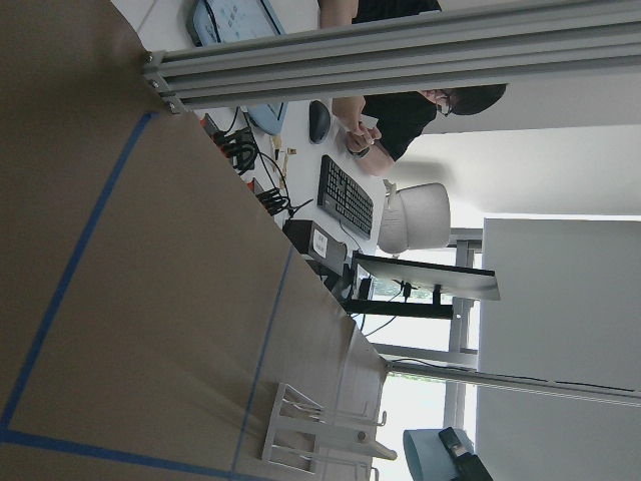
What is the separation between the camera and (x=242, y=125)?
0.89 meters

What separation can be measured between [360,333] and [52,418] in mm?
906

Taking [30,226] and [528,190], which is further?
[528,190]

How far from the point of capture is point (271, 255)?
806 mm

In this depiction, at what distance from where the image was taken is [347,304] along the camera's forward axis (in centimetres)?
134.6

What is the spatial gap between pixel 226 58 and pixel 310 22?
0.79 meters

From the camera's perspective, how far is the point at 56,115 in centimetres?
42.5

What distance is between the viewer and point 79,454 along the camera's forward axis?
45.9cm

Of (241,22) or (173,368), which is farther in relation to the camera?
(241,22)

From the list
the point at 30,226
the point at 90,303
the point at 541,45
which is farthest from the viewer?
the point at 90,303

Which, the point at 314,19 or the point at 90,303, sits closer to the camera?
the point at 90,303

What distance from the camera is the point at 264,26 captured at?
90.3 centimetres

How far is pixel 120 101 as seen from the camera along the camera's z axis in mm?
491

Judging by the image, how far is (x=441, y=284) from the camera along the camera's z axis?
3.873 ft

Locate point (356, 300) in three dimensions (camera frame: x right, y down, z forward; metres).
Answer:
(0.102, 0.165, 1.352)

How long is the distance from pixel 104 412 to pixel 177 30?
21.90 inches

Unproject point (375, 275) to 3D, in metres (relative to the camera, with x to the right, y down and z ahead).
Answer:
(0.145, 0.085, 1.244)

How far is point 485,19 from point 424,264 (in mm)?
706

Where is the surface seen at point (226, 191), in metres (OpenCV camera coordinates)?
(-0.137, -0.074, 0.676)

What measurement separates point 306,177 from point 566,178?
5.971 feet

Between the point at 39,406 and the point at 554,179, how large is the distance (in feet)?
8.39

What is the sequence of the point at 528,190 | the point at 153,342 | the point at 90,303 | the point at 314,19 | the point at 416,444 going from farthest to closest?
the point at 528,190, the point at 314,19, the point at 416,444, the point at 153,342, the point at 90,303

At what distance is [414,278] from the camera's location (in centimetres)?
117.1
